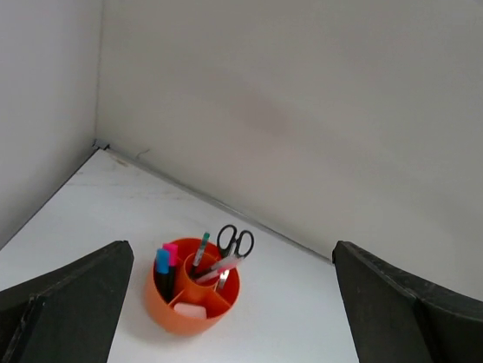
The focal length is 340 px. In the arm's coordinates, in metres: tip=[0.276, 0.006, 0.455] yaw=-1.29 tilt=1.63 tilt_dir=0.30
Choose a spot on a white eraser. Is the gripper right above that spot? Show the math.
White eraser: at (185, 309)
Where the gripper would land: below the image
Offset right in the image ~ 0.078 m
Offset up in the image ~ 0.159 m
Image right, in the arm's axes = (cos(yaw), sin(yaw)) = (cos(-1.29), sin(-1.29)) = (0.277, -0.961)
Image up, in the arm's axes = (-sin(yaw), cos(yaw)) = (0.961, 0.277)
Move = offset right * image right + offset up * image up = 0.078 * (0.277, -0.961) + 0.159 * (0.961, 0.277) = (0.174, -0.031) m
Goal = tip + move = (0.276, 0.006) + (0.174, -0.031) = (0.450, -0.025) m
Distance to move = sqrt(0.174**2 + (-0.031)**2) = 0.177 m
Lined up (within 0.02 m)? 0.177 >= 0.02, so no
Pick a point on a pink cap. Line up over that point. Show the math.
Pink cap: at (172, 248)
Where the gripper would land: below the image
Offset right in the image ~ 0.036 m
Offset up in the image ~ 0.235 m
Image right, in the arm's axes = (cos(yaw), sin(yaw)) = (cos(-1.29), sin(-1.29)) = (0.277, -0.961)
Image up, in the arm's axes = (-sin(yaw), cos(yaw)) = (0.961, 0.277)
Move = offset right * image right + offset up * image up = 0.036 * (0.277, -0.961) + 0.235 * (0.961, 0.277) = (0.236, 0.030) m
Goal = tip + move = (0.276, 0.006) + (0.236, 0.030) = (0.512, 0.036) m
Distance to move = sqrt(0.236**2 + 0.030**2) = 0.238 m
Lined up before moving (within 0.02 m)? 0.238 >= 0.02, so no
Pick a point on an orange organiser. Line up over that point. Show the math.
Orange organiser: at (218, 303)
Where the gripper would land: below the image
Offset right in the image ~ 0.127 m
Offset up in the image ~ 0.174 m
Image right, in the arm's axes = (cos(yaw), sin(yaw)) = (cos(-1.29), sin(-1.29)) = (0.277, -0.961)
Image up, in the arm's axes = (-sin(yaw), cos(yaw)) = (0.961, 0.277)
Move = offset right * image right + offset up * image up = 0.127 * (0.277, -0.961) + 0.174 * (0.961, 0.277) = (0.202, -0.074) m
Goal = tip + move = (0.276, 0.006) + (0.202, -0.074) = (0.478, -0.068) m
Distance to move = sqrt(0.202**2 + (-0.074)**2) = 0.215 m
Lined up before moving (within 0.02 m)? 0.215 >= 0.02, so no
